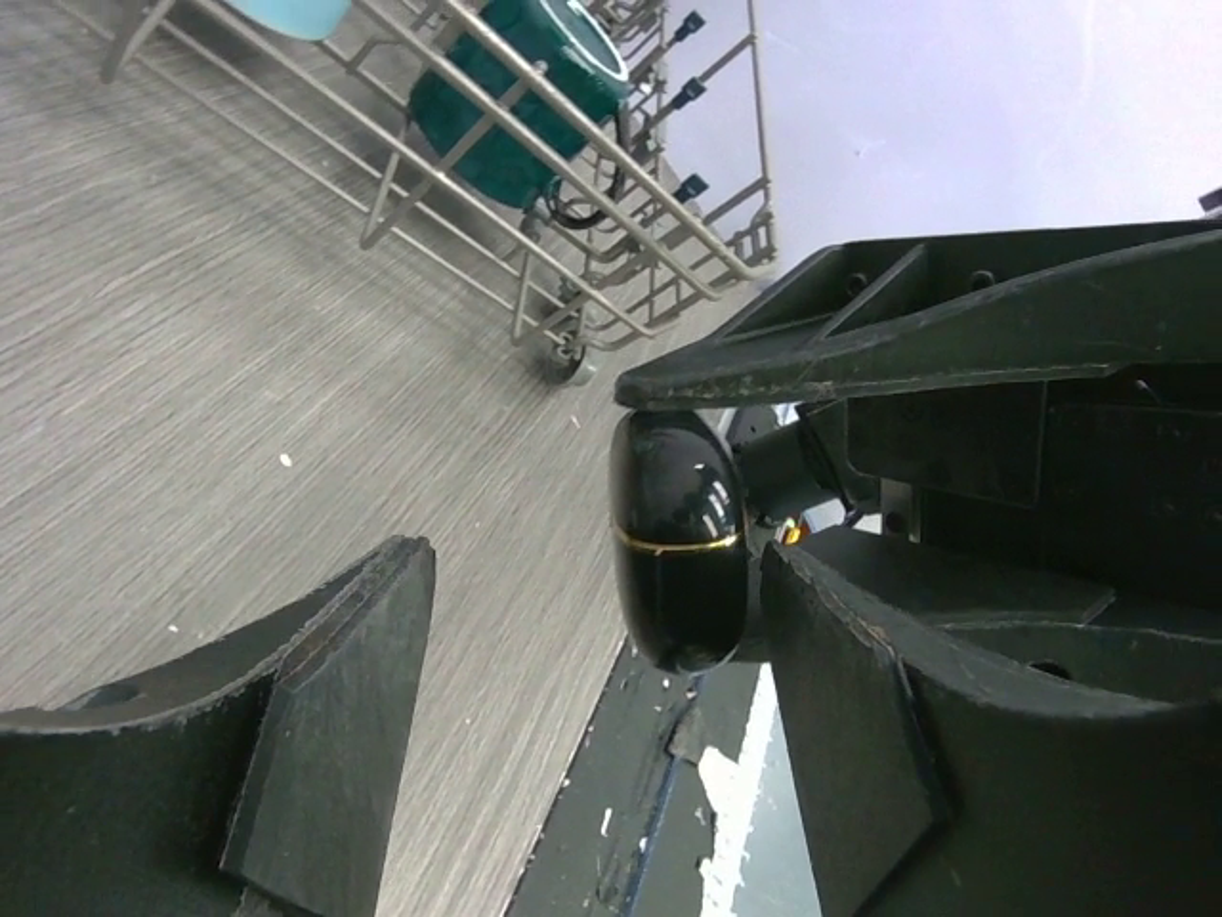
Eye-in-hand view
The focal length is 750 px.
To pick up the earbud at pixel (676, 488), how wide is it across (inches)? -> 0.8
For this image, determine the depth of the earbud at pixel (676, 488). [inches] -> 4.7
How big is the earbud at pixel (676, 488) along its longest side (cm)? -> 4.5
